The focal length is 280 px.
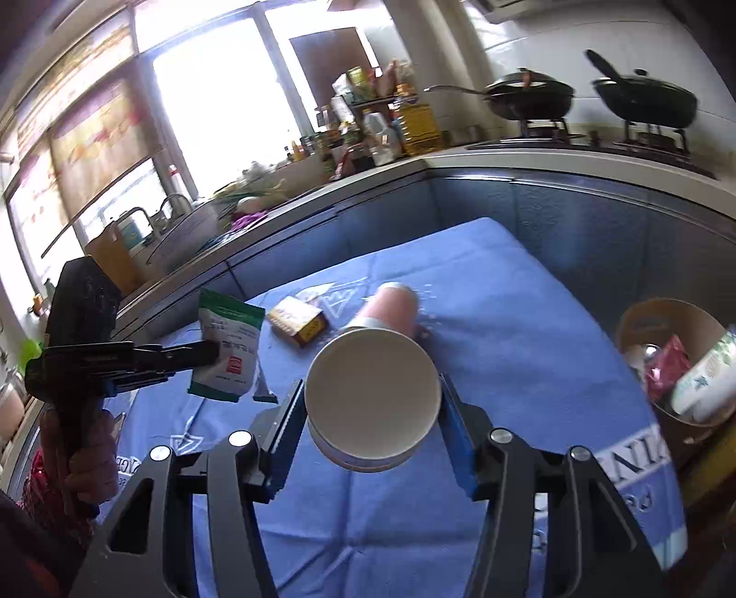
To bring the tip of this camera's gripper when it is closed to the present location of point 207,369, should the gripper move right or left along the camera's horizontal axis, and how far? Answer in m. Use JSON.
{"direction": "left", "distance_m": 0.118}

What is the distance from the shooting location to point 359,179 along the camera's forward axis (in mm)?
861

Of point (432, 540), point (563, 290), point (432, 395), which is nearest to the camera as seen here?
point (432, 395)

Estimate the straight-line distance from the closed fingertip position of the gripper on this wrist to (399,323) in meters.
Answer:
0.140

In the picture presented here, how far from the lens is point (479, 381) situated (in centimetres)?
23.9

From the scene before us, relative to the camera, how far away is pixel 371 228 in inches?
36.45

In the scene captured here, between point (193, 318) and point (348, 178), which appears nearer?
point (193, 318)

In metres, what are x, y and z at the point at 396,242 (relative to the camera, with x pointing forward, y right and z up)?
(0.981, 0.093, 0.254)

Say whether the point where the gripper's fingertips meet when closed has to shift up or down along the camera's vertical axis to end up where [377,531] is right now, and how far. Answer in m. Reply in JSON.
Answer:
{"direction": "down", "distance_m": 0.123}

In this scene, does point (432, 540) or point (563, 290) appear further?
point (563, 290)

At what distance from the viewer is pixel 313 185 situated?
122.3 centimetres

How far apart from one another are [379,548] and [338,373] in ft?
0.518

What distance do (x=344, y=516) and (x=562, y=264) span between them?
707mm

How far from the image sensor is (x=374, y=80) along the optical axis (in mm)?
1000

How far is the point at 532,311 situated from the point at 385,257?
0.299 m

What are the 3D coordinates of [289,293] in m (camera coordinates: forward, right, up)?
(0.534, -0.157, 0.040)

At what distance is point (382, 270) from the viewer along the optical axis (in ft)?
1.514

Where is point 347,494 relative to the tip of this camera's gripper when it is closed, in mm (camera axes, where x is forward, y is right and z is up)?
(67, -20, -109)

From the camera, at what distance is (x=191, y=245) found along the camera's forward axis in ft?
2.619

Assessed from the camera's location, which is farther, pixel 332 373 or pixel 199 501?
pixel 199 501

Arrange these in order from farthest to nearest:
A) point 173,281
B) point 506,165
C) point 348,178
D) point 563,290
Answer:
point 348,178, point 173,281, point 506,165, point 563,290

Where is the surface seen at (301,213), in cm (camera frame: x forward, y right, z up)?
(81.8, -21.1, 31.2)

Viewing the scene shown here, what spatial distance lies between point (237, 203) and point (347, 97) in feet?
2.307

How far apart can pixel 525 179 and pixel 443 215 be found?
16.88 inches

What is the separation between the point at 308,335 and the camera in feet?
1.266

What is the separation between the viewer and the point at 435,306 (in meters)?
0.331
